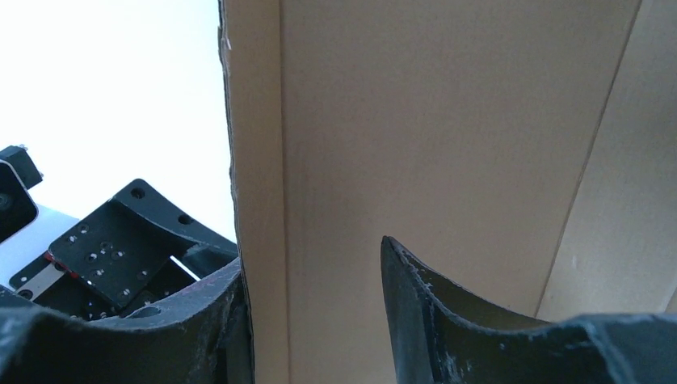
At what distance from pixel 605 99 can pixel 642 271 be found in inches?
3.56

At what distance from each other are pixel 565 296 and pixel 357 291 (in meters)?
0.143

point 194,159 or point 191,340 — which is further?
point 194,159

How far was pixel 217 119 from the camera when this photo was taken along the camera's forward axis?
643 mm

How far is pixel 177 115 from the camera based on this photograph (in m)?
0.625

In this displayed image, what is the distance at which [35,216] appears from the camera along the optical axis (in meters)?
0.193

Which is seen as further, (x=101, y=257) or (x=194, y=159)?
(x=194, y=159)

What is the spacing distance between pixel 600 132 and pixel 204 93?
1.964 feet

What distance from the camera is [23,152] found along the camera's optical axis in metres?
0.184

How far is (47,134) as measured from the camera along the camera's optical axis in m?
0.587

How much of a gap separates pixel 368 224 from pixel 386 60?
6.8cm

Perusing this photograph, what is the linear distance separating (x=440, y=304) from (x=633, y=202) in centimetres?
16.3

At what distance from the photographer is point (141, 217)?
0.205 metres

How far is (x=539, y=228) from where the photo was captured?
0.654 ft

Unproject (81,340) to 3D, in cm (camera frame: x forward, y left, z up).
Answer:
(3.9, 2.9, -1.7)

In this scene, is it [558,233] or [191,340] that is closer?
[191,340]

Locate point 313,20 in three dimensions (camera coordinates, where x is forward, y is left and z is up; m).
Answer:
(0.122, 0.009, 0.060)

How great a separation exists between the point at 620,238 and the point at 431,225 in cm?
10.6

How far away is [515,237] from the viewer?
7.63 inches

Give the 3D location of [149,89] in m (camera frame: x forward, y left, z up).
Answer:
(0.604, 0.328, 0.179)

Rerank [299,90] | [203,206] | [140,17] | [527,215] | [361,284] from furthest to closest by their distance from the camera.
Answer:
[203,206]
[140,17]
[527,215]
[361,284]
[299,90]

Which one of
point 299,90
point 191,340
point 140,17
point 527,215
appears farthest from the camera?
point 140,17

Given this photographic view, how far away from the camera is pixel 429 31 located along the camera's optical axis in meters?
0.136
